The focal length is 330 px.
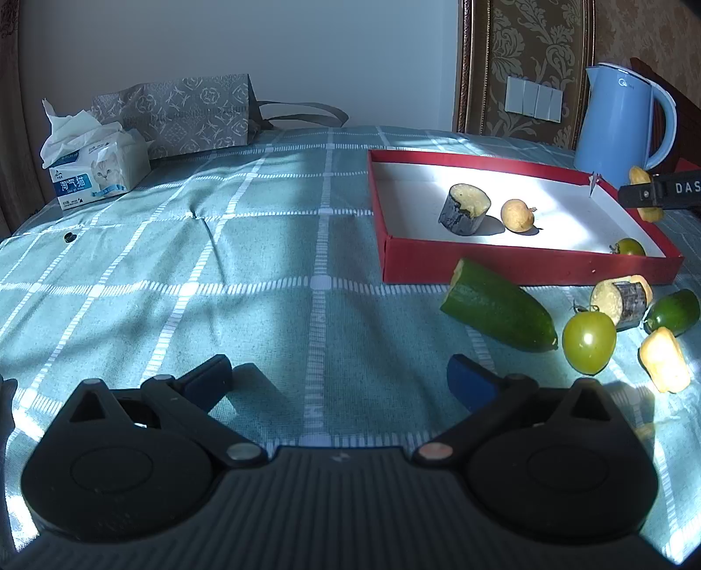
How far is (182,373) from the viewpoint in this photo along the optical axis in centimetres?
15.1

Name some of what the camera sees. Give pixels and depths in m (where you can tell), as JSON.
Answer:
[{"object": "small green fruit", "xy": [673, 311]}, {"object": "tissue pack", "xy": [94, 169], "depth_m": 0.320}, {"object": "yellow chunk", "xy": [663, 359]}]

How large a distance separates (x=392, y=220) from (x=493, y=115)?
23.24 inches

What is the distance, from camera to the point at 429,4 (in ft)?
1.689

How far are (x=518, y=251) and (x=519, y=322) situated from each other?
55 mm

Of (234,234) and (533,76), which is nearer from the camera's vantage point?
(234,234)

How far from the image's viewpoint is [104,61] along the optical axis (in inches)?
21.73

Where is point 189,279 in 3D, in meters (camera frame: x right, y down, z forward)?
(-0.106, 0.001, 0.212)

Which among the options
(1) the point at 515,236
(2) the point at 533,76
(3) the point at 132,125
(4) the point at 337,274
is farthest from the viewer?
(2) the point at 533,76

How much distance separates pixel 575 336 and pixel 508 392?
100 mm

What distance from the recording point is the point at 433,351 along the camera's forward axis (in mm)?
165

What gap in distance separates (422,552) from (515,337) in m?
0.145

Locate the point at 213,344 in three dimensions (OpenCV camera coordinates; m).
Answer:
(-0.070, 0.036, 0.167)

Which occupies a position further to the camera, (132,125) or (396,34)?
(396,34)

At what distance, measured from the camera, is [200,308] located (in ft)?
0.622

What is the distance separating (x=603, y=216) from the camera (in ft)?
0.991

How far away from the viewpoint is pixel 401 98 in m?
0.659

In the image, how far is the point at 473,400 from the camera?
10.9 cm
